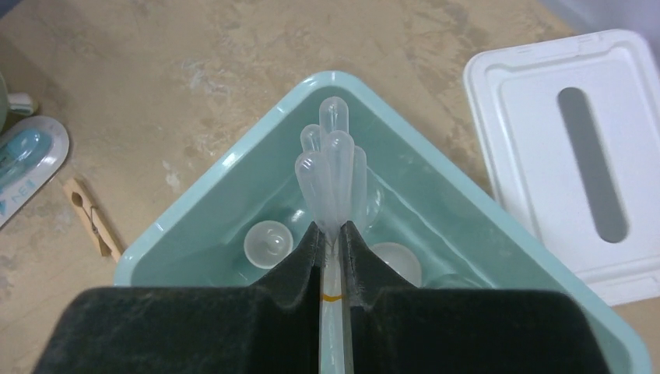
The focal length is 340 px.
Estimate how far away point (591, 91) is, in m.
0.370
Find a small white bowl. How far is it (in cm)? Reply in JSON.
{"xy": [268, 238], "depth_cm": 32.1}
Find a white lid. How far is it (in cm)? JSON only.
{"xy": [578, 206], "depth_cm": 35.0}
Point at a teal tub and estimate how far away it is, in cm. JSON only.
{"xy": [438, 216], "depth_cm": 28.2}
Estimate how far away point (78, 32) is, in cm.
38.8
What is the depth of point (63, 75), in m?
0.380
